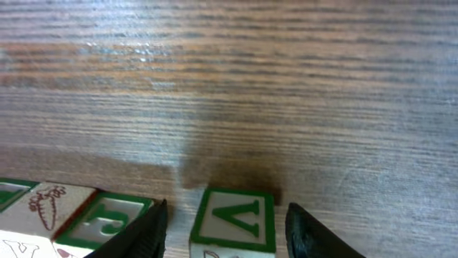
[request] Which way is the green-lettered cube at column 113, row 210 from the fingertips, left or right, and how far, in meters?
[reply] 0.051 left
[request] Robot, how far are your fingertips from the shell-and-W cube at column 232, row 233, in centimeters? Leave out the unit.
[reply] 1.4
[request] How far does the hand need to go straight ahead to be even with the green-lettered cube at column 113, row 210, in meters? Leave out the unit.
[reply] 0.007
